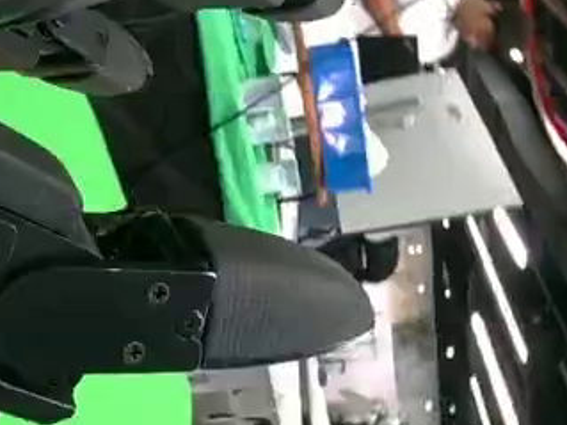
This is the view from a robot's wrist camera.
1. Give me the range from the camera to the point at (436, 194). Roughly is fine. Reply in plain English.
The range from the camera to the point at (436, 194) is 145cm.
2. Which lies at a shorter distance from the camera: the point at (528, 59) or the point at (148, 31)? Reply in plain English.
Of the point at (528, 59) and the point at (148, 31), the lower depth value goes to the point at (148, 31).
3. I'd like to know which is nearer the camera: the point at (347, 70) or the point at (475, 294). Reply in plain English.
Of the point at (347, 70) and the point at (475, 294), the one in front from the camera's view is the point at (347, 70).
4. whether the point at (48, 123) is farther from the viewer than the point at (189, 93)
no
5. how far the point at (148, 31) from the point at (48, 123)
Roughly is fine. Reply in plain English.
A straight line from the point at (148, 31) to the point at (48, 123) would be 43cm long.
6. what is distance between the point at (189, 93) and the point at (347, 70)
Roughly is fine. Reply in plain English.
Taking depth into account, the point at (189, 93) and the point at (347, 70) are 26cm apart.
